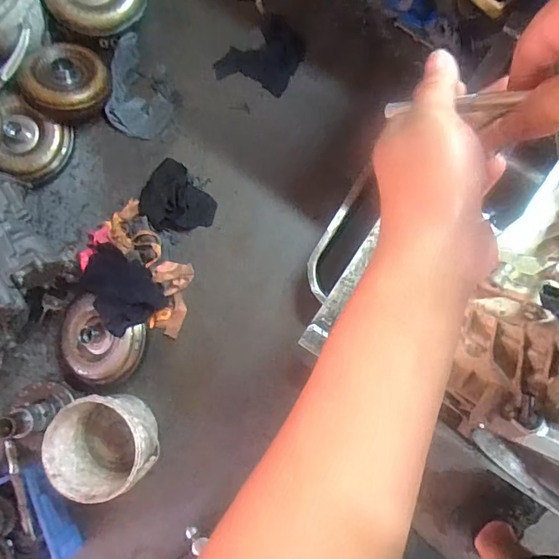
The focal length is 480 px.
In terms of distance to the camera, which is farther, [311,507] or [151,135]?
[151,135]

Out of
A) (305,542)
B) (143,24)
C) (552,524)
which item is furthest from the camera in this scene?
(143,24)

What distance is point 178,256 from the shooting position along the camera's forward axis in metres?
1.239

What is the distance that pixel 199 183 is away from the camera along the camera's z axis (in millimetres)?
1269

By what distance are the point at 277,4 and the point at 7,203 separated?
0.833 m

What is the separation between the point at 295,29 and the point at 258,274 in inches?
25.60

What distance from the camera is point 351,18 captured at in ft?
4.135

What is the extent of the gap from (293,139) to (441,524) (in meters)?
1.038

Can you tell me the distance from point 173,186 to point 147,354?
1.465ft

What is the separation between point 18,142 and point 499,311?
120.8cm

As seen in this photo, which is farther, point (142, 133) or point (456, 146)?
point (142, 133)

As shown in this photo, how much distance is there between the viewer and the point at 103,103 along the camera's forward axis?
125.2cm

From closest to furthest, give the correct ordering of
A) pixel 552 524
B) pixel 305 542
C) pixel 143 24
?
pixel 305 542
pixel 552 524
pixel 143 24

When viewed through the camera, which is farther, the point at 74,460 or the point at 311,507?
the point at 74,460

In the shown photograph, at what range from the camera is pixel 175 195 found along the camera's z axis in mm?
1261

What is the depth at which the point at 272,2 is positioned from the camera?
49.28 inches

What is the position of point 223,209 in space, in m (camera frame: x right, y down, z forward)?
(-0.148, -0.186, 1.258)

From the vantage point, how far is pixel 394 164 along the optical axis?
0.241 metres

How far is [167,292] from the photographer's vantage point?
1.221m

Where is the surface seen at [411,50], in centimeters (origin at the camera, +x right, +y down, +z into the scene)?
(35.3, -61.2, 127.5)

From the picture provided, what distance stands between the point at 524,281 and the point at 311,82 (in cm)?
95.9

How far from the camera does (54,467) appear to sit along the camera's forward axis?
1.129 metres

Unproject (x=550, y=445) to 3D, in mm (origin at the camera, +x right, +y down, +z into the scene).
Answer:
(277, 170, 488)
